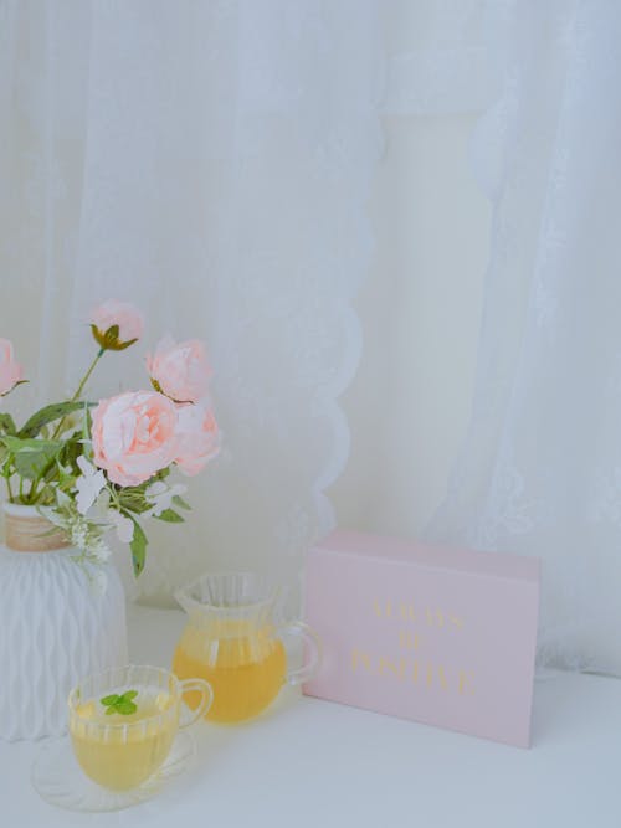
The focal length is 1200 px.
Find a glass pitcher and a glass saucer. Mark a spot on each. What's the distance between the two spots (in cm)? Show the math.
Glass pitcher: at (239, 644), depth ≈ 107.6 cm
Glass saucer: at (87, 792), depth ≈ 97.2 cm
Gap across the image ≈ 15.3 cm
Depth gap = 107.6 - 97.2 = 10.4 cm
Total distance = √(gap across the image² + depth gap²) = √(15.3² + 10.4²) = 18.5 cm
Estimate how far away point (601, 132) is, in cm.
109.5
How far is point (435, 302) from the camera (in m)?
1.260
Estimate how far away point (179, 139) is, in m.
1.245
